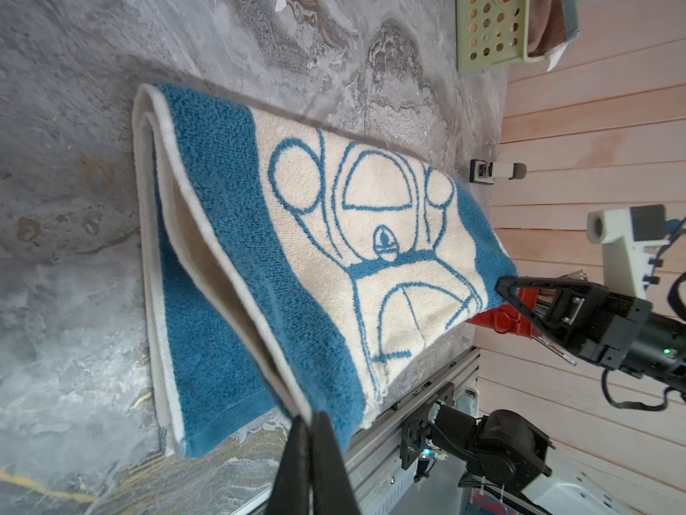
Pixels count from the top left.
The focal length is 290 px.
Between point (60, 468) and point (200, 23), what's closest to the camera? point (60, 468)
From the camera, how far is point (635, 50) in cm? roughly 61.3 cm
Depth estimate for point (54, 351), please. Report lengths in cm. roughly 11.2 cm
does the camera sit more than 12 cm from point (609, 324) yes
Checking: how far is point (586, 118) from my camera right now in cm? roughly 65.4 cm
Estimate how far from the lens point (631, 397) is. Report lengths in cm. roughly 62.0 cm
